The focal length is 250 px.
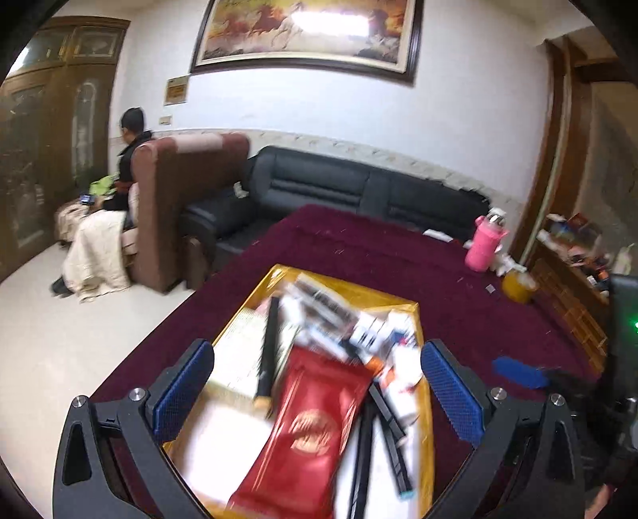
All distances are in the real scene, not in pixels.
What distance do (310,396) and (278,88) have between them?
2.026m

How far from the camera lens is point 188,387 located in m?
0.079

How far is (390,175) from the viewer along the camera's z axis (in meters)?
1.520

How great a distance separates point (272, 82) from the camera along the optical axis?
1489 millimetres

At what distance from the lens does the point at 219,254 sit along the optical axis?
1271mm

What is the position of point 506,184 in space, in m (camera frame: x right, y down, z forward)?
(1.521, -0.680, 1.461)

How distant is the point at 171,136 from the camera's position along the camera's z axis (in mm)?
998

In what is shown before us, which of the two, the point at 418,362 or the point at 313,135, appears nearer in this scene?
the point at 418,362

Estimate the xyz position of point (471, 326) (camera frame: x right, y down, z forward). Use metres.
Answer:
(0.295, 0.111, 0.396)

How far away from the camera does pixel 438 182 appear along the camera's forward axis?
1548 mm

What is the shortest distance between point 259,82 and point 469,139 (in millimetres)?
1686

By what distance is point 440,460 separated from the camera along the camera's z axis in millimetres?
179

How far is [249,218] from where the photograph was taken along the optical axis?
1.491 m

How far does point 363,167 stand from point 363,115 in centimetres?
42.8

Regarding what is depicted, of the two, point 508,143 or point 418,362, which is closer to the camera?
point 418,362

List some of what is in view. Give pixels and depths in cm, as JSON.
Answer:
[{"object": "red packet", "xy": [315, 431], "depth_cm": 17.3}]

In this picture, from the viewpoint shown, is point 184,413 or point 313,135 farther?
point 313,135

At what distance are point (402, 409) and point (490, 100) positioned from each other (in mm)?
2126
